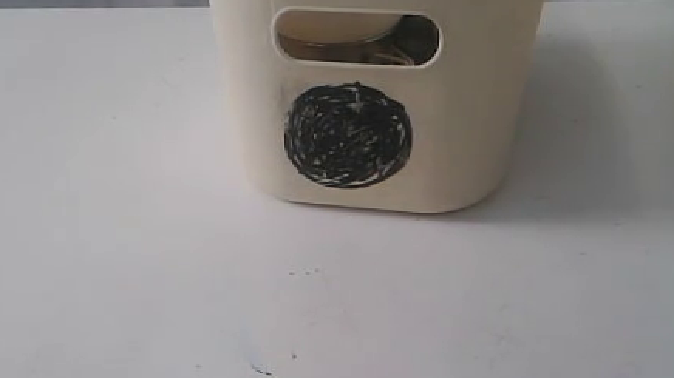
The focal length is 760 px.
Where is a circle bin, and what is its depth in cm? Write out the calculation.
Location: (415, 139)
Edge pixels: (223, 66), (527, 66)
Apparent size = 527 - 223 = 304 px
Actual size ≈ 15.1 cm
Distance = focal length · actual size / apparent size = 760 · 15.1 / 304 = 37.8 cm
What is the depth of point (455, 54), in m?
0.349
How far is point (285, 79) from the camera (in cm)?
37.7
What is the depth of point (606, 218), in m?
0.413
